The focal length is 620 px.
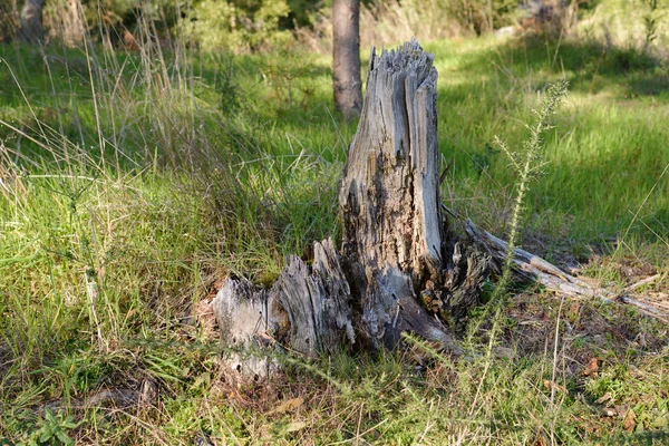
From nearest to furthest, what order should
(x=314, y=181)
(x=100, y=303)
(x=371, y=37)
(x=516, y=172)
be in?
(x=100, y=303) → (x=314, y=181) → (x=516, y=172) → (x=371, y=37)

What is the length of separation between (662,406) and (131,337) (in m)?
2.08

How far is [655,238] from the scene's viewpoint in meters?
3.65

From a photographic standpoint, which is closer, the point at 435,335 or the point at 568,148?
the point at 435,335

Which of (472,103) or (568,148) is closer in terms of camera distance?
(568,148)

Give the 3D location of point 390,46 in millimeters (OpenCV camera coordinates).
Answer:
(863, -2708, 9477)

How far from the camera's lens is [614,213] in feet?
13.0

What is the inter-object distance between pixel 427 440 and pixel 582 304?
45.4 inches

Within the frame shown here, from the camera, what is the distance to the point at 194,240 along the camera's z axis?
2.90 meters

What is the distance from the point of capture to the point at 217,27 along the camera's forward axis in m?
10.1

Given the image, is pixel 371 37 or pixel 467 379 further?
pixel 371 37

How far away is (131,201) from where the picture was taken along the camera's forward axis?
2941mm

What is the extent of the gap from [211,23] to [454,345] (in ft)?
29.4

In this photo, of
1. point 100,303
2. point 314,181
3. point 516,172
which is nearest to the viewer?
point 100,303

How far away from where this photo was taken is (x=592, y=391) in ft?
7.91

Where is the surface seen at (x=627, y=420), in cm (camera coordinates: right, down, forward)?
(108, 73, 228)

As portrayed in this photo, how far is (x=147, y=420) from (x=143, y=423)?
51mm

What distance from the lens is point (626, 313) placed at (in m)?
2.81

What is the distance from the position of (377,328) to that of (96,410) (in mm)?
1119

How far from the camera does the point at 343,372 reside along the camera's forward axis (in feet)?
7.70

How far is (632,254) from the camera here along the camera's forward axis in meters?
3.27

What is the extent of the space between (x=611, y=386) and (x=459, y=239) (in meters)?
0.87

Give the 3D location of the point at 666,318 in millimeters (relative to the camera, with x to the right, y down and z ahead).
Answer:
(1498, 431, 2793)
